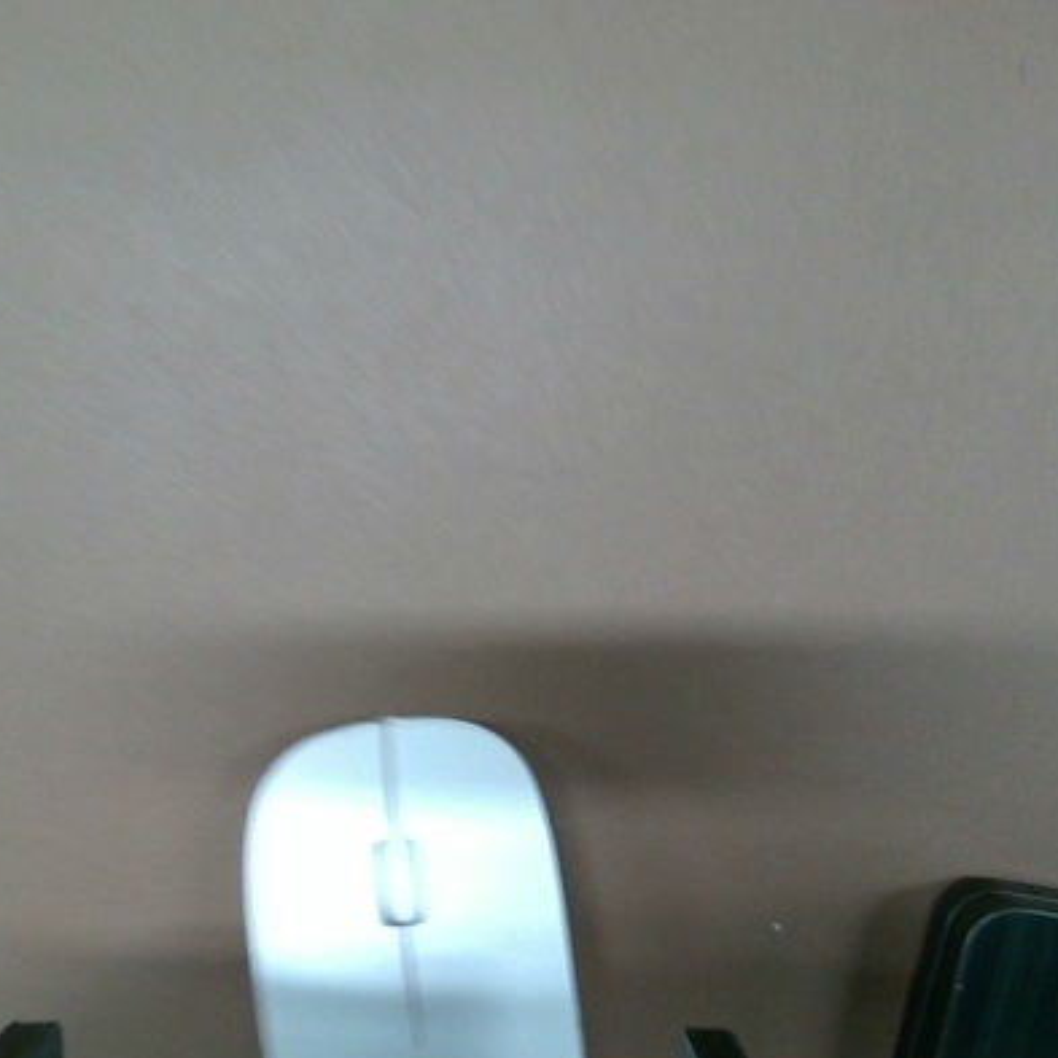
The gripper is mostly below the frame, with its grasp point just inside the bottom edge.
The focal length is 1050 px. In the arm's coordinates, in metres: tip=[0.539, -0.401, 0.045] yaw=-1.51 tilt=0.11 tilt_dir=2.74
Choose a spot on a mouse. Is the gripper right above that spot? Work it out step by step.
Mouse: at (418, 986)
Where the gripper would land: (391, 963)
Error right in the picture ≈ 0.005 m
Error up in the picture ≈ -0.005 m
Picture right, in the arm's axes = (cos(yaw), sin(yaw)) = (cos(-1.51), sin(-1.51)) = (0.061, -0.998)
Picture up, in the arm's axes = (-sin(yaw), cos(yaw)) = (0.998, 0.061)
Move = error right · picture right + error up · picture up = 0.005 · (0.061, -0.998) + (-0.005) · (0.998, 0.061) = (-0.005, -0.005) m
Target = tip + move = (0.539, -0.401) + (-0.005, -0.005) = (0.534, -0.406) m
Length of the move = √((-0.005)² + (-0.005)²) = 0.007 m
Lined up (within 0.02 m)? 0.007 < 0.02, so yes
